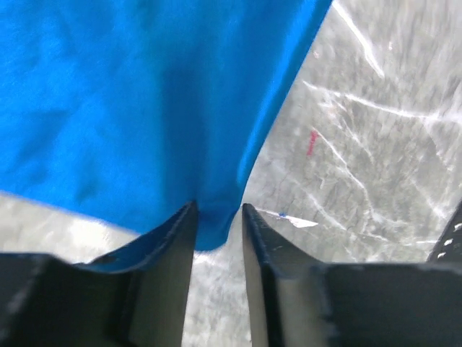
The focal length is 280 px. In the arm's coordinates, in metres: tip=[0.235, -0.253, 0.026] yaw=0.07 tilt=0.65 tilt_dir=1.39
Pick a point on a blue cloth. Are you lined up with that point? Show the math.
Blue cloth: pixel (140, 105)
Going straight down, the gripper lands at: (215, 201)
Gap right in the picture ≈ -0.038 m
Gap up in the picture ≈ 0.053 m
Picture right, in the arm's axes = (cos(yaw), sin(yaw)) = (cos(0.07), sin(0.07)) = (0.998, 0.070)
Picture up, in the arm's axes = (-sin(yaw), cos(yaw)) = (-0.070, 0.998)
Move = gap right × picture right + gap up × picture up = -0.038 × (0.998, 0.070) + 0.053 × (-0.070, 0.998) = (-0.042, 0.050) m
Target = tip + move = (0.235, -0.253) + (-0.042, 0.050) = (0.193, -0.203) m
Length of the move = √((-0.042)² + 0.050²) = 0.065 m
Lined up (within 0.02 m)? 0.065 ≥ 0.02, so no
